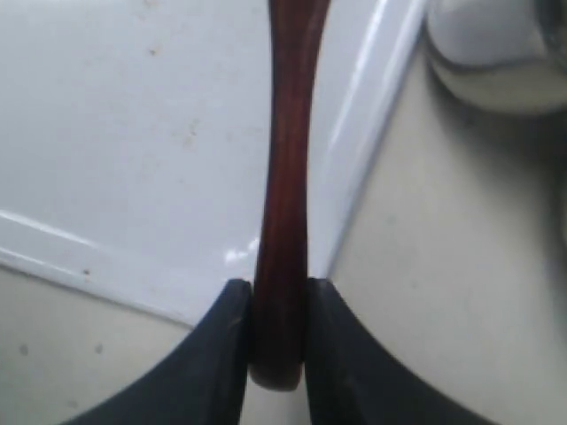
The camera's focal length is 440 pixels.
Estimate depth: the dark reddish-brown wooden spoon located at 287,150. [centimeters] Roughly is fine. 10 cm
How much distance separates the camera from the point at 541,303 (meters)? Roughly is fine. 0.22 m
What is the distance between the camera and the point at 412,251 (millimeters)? 211 mm
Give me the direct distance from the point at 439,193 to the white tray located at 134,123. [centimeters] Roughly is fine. 14 cm
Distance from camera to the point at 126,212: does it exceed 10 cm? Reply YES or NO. YES
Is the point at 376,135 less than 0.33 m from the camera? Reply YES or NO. YES
